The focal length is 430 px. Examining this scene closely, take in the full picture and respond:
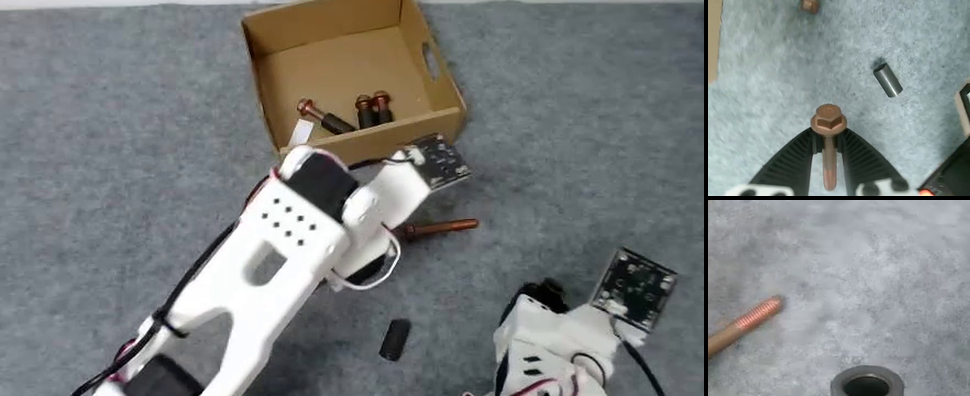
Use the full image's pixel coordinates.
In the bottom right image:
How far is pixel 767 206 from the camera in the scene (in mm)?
297

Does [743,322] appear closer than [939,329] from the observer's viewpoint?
No

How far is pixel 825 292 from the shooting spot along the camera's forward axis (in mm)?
259

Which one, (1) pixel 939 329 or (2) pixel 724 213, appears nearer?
(1) pixel 939 329

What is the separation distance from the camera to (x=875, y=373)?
4.96 inches

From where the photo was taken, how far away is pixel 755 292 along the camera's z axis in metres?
0.270

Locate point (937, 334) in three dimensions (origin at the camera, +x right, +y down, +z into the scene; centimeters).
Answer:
(5.3, 2.0, 23.0)

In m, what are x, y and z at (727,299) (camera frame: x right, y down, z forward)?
(-0.066, 0.001, 0.272)

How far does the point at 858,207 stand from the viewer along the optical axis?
0.280 meters

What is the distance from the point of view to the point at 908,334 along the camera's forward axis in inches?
9.23

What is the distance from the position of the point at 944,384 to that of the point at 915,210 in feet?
0.362

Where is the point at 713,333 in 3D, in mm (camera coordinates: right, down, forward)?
(-72, 21, 263)

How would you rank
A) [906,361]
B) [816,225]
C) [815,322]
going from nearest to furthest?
1. [906,361]
2. [815,322]
3. [816,225]

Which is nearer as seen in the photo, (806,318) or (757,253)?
(806,318)

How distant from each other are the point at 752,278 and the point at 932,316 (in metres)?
0.112

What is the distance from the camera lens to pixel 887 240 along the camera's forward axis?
0.866ft

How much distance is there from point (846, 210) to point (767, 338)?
0.094m

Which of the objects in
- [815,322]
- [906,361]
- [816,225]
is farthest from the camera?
[816,225]

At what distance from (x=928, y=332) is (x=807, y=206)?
11.7 centimetres

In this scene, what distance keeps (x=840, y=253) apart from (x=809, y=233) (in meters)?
0.026

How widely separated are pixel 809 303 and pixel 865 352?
0.045 metres

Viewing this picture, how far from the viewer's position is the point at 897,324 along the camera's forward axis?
0.239m

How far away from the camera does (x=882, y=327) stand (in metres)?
0.240
